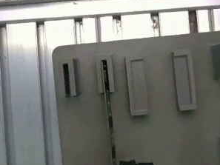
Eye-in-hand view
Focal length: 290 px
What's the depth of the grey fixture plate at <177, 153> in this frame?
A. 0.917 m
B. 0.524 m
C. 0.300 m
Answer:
C.
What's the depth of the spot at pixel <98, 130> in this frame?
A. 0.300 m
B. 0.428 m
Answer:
A.
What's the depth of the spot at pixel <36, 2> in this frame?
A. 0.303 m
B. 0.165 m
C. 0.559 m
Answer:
A.
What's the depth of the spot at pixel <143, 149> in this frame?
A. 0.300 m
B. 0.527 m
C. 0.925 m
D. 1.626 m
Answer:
A.
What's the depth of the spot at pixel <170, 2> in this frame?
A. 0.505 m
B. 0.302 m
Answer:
B.
